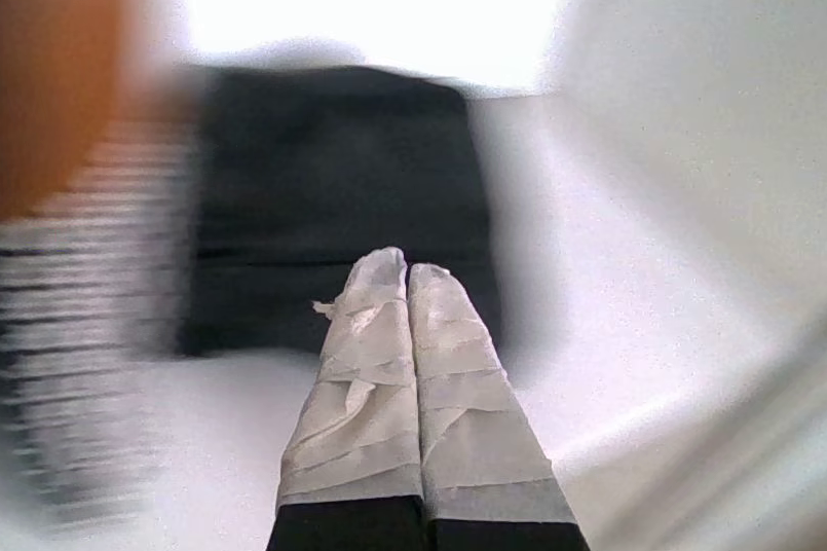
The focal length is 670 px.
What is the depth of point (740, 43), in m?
0.669
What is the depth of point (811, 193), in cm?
66.1
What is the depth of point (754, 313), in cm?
73.8
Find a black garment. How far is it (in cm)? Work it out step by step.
Pixel: (342, 170)
Edge pixels: (198, 213), (489, 206)
Span in the image = sqrt((489 - 198)**2 + (213 - 206)**2) = 291 px
Physical span ~ 25.0 cm
Depth = focal length * physical span / span in the image = 670 * 25.0 / 291 = 57.6 cm
